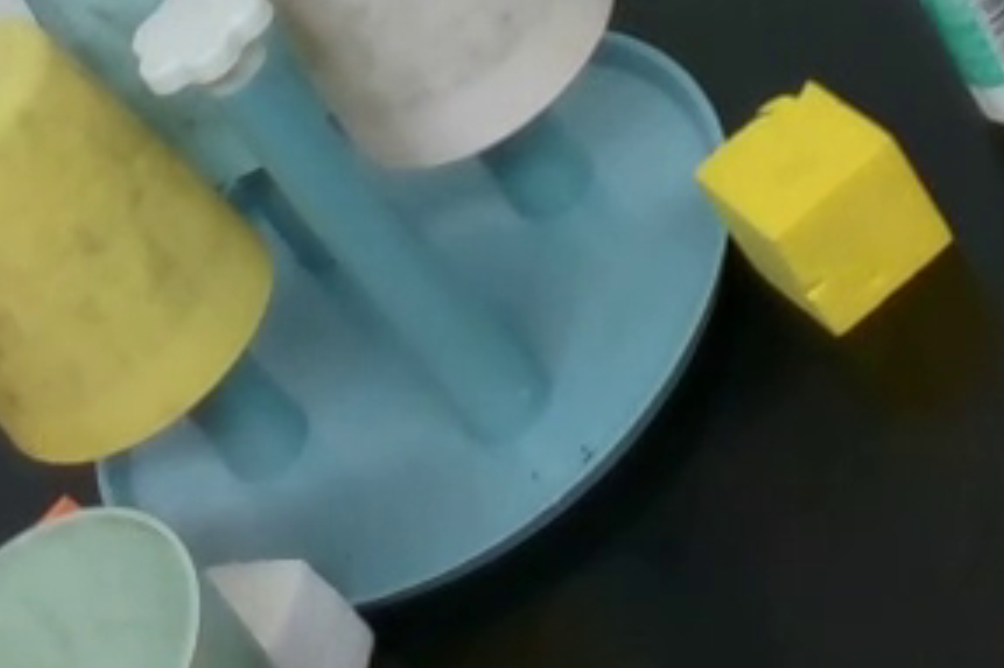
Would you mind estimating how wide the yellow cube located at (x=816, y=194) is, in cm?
I'd say 4.1 centimeters.
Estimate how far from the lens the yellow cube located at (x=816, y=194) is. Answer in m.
It's 0.390 meters away.
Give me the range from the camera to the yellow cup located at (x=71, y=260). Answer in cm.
Somewhere near 36.9 centimeters.
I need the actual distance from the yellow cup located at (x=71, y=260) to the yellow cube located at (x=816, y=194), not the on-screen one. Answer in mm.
Looks like 137 millimeters.
